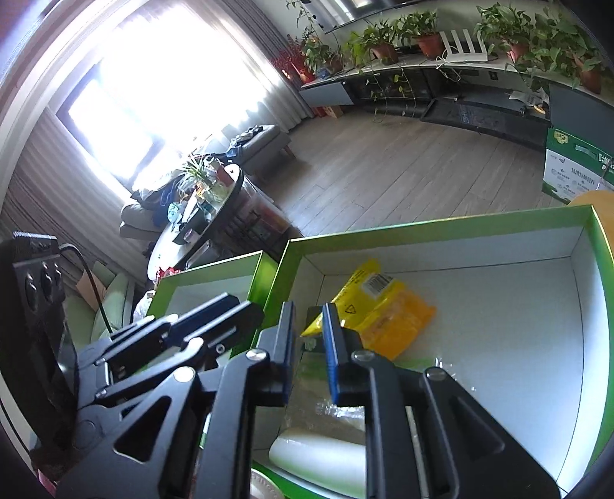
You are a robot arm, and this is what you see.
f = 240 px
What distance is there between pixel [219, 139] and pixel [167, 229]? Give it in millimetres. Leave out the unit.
1210
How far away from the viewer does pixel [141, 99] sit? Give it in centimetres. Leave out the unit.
149.9
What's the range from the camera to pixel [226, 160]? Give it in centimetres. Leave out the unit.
155.0
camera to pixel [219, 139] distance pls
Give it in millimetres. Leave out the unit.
2032
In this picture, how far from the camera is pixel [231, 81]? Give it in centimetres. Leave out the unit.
181.3
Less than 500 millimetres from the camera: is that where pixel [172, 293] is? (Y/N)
Y.
